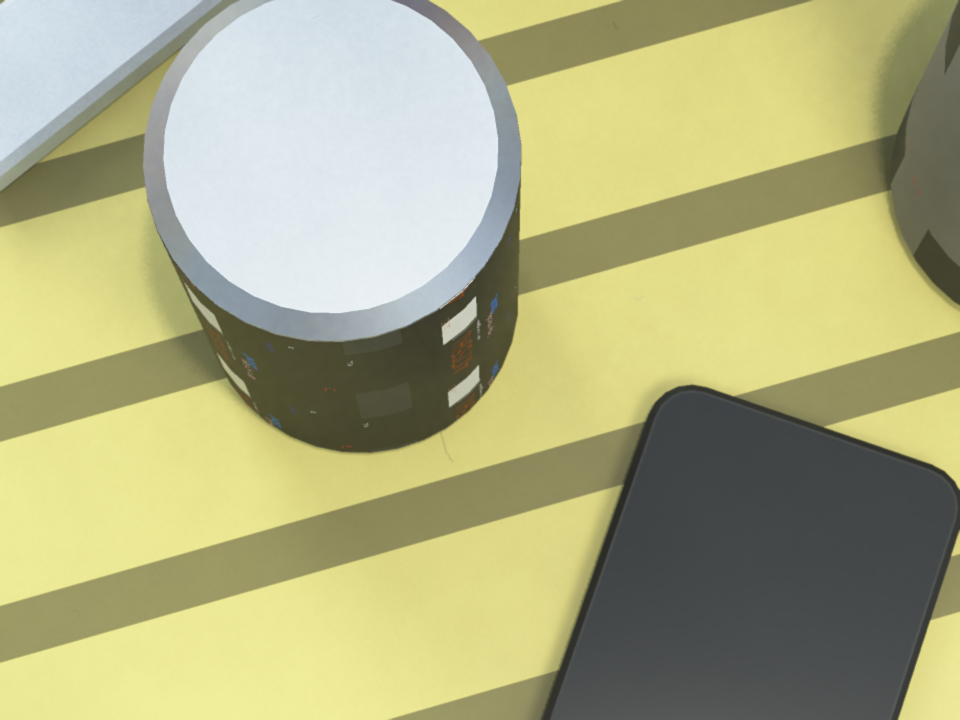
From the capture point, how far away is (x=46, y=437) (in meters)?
0.629

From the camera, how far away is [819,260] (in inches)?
25.03

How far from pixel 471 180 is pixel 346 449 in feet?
0.394

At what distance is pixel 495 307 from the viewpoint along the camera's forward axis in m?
0.561

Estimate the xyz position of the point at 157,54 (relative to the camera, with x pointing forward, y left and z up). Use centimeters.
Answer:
(63.7, 6.9, 6.5)

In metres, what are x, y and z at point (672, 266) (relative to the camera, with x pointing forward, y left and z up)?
(0.636, -0.041, 0.020)

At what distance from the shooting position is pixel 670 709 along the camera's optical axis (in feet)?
1.997

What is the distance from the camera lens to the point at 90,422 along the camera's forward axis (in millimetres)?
630

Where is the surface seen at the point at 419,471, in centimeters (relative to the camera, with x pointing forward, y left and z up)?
(62.7, 1.3, -2.3)

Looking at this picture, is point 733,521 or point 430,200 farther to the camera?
point 733,521

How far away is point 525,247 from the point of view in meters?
0.637

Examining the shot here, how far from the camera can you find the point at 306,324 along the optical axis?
51.1 centimetres

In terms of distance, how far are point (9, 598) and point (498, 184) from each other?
16.9 centimetres

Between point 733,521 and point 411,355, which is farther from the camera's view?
point 733,521

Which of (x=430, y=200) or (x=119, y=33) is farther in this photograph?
(x=119, y=33)

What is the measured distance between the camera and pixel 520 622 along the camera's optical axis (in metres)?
0.621

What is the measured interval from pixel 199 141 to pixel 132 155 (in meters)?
0.129

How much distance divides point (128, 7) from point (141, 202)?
4.2cm

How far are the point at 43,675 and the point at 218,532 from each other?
0.047 metres

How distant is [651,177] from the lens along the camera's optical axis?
640 millimetres
